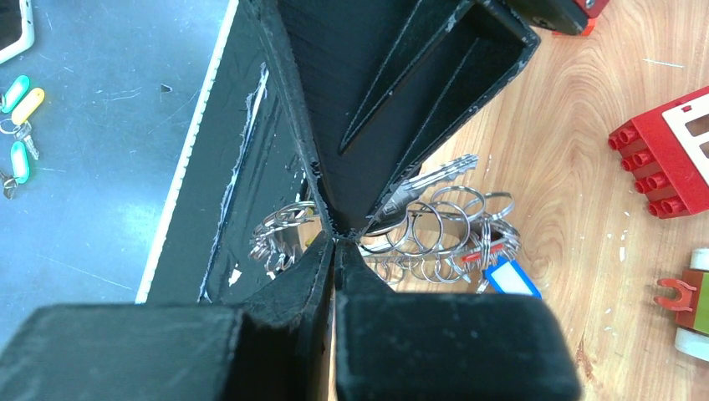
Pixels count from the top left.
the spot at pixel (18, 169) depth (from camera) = 39 cm
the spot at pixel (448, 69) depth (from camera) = 10 cm
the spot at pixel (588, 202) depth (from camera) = 24 cm
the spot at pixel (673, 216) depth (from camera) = 21 cm
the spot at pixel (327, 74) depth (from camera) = 8 cm
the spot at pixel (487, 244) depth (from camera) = 24 cm
